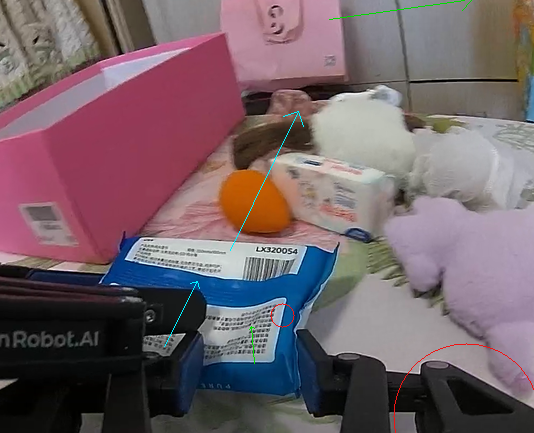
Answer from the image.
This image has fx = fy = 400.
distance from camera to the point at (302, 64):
91cm
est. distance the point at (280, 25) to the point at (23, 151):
83cm
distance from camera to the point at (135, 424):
6cm
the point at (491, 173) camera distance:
20cm
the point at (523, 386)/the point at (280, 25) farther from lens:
The point at (280, 25)
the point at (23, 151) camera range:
23cm
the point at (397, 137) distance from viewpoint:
25cm
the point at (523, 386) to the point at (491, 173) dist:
12cm
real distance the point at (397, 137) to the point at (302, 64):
73cm
